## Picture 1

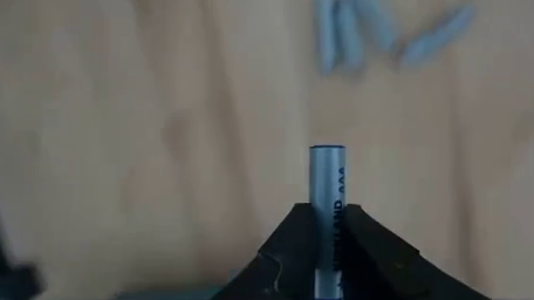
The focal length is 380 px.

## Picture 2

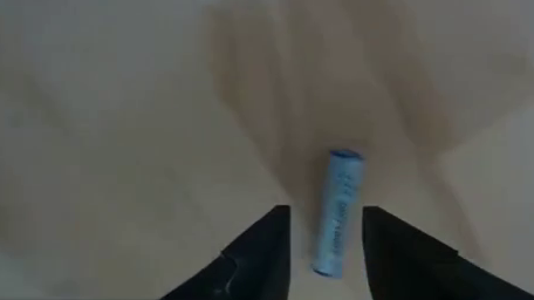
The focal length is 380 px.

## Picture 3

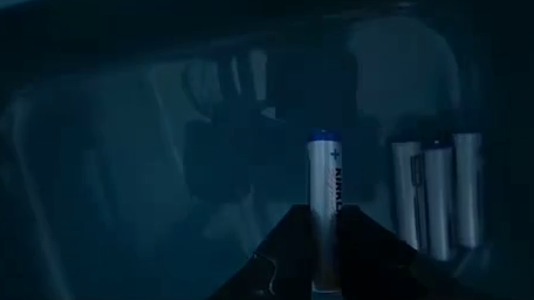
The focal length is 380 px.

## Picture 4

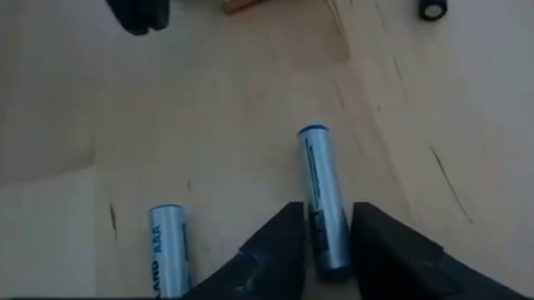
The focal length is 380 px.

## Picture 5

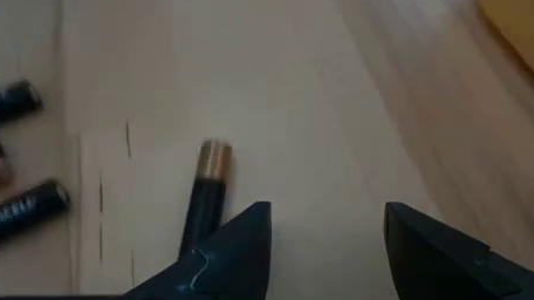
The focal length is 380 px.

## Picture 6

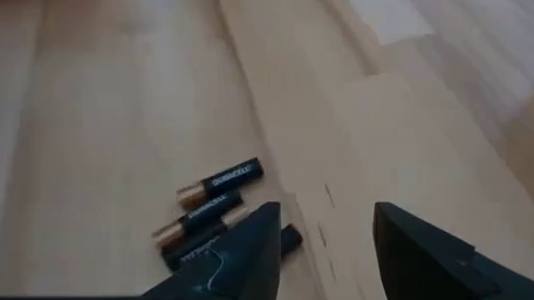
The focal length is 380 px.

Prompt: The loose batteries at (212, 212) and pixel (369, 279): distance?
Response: 75 mm.

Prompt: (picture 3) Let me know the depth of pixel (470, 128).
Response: 130 mm.

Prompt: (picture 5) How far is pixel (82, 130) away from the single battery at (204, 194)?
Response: 55 mm.

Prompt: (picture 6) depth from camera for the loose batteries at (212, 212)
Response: 175 mm.

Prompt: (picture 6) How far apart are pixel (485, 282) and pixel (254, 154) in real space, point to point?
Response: 151 mm.

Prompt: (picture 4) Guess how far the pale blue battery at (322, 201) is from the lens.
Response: 98 mm.

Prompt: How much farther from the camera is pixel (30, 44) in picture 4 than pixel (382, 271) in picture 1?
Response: 73 mm.

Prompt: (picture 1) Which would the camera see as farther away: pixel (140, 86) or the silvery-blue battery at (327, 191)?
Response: Pixel (140, 86).

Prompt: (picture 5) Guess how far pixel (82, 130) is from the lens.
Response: 137 mm.

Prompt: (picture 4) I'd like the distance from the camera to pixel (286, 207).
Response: 102 mm.

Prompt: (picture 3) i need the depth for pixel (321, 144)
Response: 99 mm.

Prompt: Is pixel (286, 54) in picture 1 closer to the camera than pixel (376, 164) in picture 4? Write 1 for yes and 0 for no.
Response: 0

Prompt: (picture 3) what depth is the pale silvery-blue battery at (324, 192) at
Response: 98 mm.

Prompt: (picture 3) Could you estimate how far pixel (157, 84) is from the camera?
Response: 142 mm.

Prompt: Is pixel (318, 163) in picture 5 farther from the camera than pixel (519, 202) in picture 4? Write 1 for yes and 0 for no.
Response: 1

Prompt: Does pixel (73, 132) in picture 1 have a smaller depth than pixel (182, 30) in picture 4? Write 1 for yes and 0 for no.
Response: 0

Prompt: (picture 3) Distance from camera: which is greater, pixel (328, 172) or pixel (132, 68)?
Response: Pixel (132, 68).

